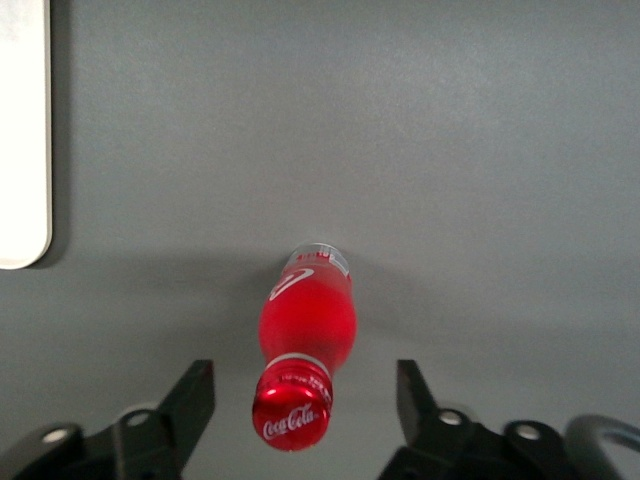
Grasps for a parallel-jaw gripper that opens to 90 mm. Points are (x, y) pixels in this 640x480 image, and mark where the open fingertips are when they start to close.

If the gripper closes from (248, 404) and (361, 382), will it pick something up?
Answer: Yes

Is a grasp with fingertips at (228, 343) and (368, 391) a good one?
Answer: Yes

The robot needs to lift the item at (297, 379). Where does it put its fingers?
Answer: [[239, 343], [362, 361]]

